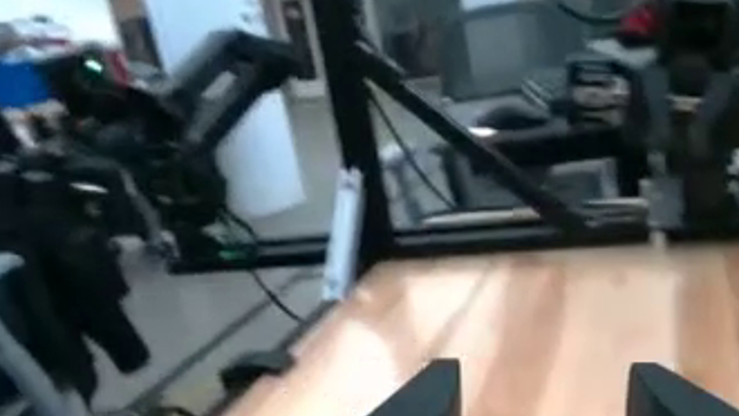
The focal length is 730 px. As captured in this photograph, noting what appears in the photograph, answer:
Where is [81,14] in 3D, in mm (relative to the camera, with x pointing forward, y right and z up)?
(4964, -1762, 1192)

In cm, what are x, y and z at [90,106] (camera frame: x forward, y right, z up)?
(81.8, -28.5, 10.3)

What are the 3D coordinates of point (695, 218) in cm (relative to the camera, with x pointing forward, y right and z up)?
(68.6, 32.2, -0.9)

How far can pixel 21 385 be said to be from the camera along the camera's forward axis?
1.48 meters

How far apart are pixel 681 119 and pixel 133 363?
165.6 centimetres

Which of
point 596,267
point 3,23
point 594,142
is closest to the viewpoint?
point 596,267

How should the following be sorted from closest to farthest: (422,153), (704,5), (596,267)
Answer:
1. (704,5)
2. (596,267)
3. (422,153)

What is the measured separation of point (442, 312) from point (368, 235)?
0.19 metres

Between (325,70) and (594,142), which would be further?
(594,142)

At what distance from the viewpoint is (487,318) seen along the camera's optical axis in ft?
2.02

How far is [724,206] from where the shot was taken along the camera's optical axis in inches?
26.77

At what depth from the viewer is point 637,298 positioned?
591 mm

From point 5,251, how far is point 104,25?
12.694 feet

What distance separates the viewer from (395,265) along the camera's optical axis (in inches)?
31.96

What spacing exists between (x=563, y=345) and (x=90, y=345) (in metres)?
1.56

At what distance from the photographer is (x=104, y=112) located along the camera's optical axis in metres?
0.83

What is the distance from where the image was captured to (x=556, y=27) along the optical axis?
201.1cm

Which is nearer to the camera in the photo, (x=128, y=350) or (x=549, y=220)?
(x=549, y=220)

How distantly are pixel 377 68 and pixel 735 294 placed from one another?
1.378 feet

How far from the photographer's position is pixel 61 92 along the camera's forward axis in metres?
0.81

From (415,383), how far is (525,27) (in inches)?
81.29

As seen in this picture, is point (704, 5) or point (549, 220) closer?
point (704, 5)

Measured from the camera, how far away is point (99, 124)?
0.82m
